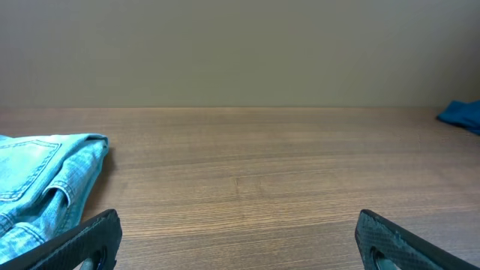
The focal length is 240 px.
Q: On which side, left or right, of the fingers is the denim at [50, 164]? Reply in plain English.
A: The answer is left.
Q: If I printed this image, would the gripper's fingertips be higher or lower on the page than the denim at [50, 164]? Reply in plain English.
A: The gripper's fingertips are lower in the image.
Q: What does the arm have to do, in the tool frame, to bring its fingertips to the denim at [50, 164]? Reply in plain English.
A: It's 24.9 cm to the left, 10.1 cm down and 19.5 cm forward.
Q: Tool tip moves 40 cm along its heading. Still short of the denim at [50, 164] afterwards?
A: No
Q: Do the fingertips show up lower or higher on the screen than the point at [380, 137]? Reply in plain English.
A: The fingertips are lower in the picture.
